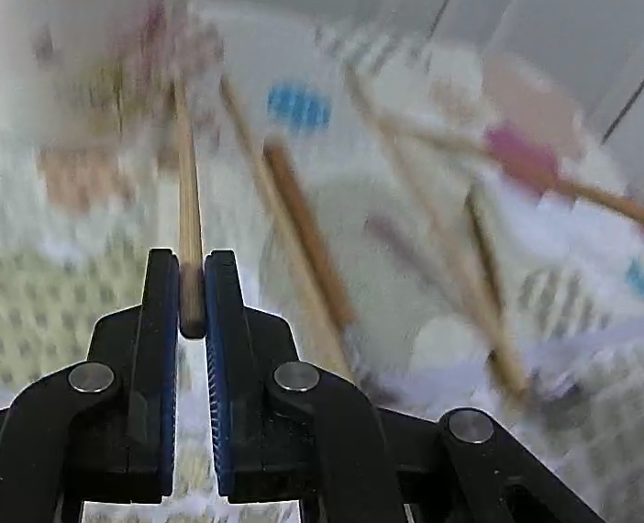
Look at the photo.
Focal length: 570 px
The point at (426, 246) is how far from the camera? Answer in inches.
12.1 inches
how much further is the point at (326, 55) than the point at (295, 239) from the cam
Answer in inches.
4.1 inches
Compute the depth of the point at (338, 348) in camera coordinates. Answer in inches.
9.7 inches
